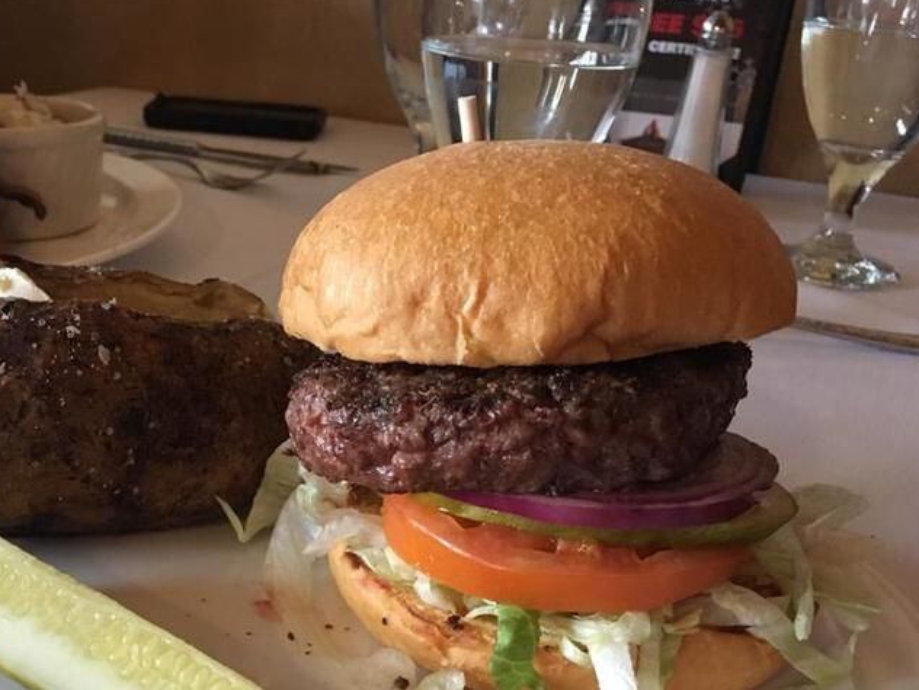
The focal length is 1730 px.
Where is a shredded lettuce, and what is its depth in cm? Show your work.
Location: (607, 642)
Edge pixels: (275, 603), (855, 638)
Apparent size = √((855 - 275)² + (638 - 603)²) = 581 px
Physical size ≈ 12.2 cm
Distance from the camera = focal length · physical size / apparent size = 1730 · 12.2 / 581 = 36.3 cm
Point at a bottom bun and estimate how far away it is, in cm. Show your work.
Location: (562, 677)
Edge pixels: (348, 603), (762, 681)
Apparent size = √((762 - 348)² + (681 - 603)²) = 421 px
Physical size ≈ 8.9 cm
Distance from the camera = focal length · physical size / apparent size = 1730 · 8.9 / 421 = 36.6 cm
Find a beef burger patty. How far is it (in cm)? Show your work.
Location: (514, 421)
Edge pixels: (291, 430), (732, 412)
Apparent size = √((732 - 291)² + (430 - 412)²) = 441 px
Physical size ≈ 9.1 cm
Distance from the camera = focal length · physical size / apparent size = 1730 · 9.1 / 441 = 35.7 cm
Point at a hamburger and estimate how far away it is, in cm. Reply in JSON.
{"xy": [548, 433], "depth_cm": 34.7}
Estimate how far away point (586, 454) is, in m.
0.348
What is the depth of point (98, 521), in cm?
41.4
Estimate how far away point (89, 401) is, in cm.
39.9
